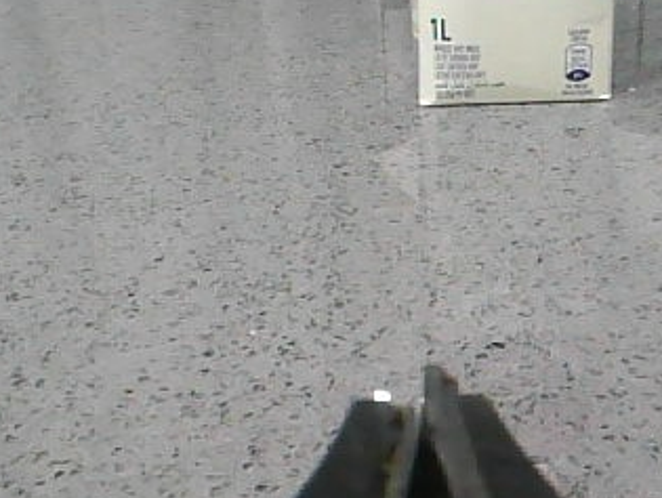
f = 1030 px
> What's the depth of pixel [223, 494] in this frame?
~22 cm
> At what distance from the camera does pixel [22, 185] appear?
~36 cm
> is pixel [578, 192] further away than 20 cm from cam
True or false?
True
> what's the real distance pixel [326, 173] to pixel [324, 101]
~7 cm
